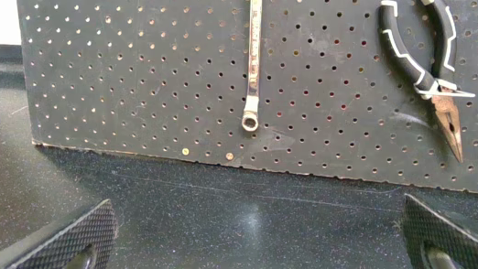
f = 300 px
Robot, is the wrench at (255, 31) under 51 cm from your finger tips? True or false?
True
